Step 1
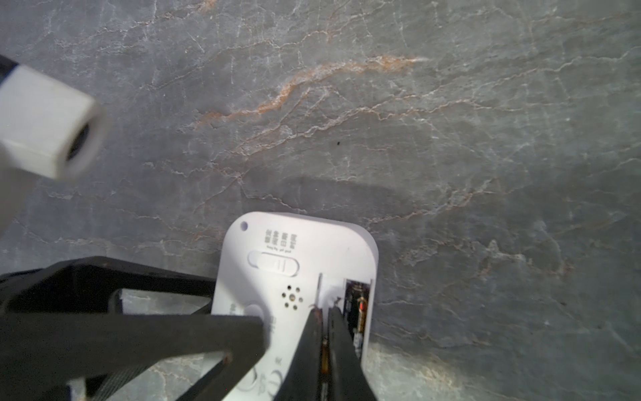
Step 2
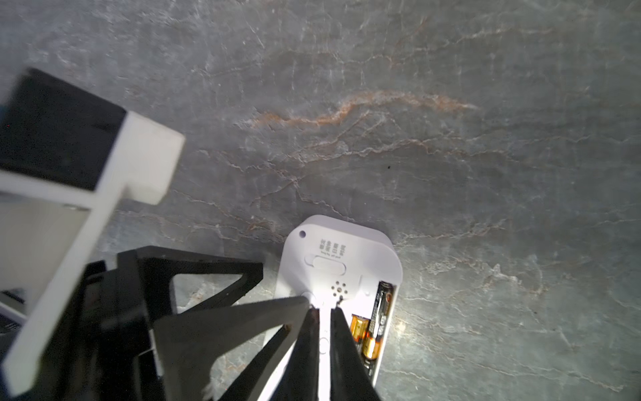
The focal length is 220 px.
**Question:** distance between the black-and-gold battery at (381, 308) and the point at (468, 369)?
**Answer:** 10.5 cm

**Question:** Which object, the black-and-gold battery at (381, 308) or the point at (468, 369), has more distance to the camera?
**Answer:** the point at (468, 369)

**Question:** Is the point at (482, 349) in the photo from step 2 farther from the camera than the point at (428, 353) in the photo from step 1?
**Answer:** yes

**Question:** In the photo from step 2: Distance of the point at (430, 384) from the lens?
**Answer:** 17.6 cm

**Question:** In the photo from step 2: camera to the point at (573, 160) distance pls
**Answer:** 15.9 cm

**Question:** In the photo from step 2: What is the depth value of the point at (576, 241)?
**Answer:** 16.0 cm

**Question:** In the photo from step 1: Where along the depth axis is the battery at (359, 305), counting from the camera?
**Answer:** 9.0 cm

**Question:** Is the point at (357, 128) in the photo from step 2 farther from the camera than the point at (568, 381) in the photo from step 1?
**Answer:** yes

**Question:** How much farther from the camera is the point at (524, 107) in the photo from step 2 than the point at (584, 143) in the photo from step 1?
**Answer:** 4.4 cm

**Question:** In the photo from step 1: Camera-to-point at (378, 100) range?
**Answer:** 14.7 cm

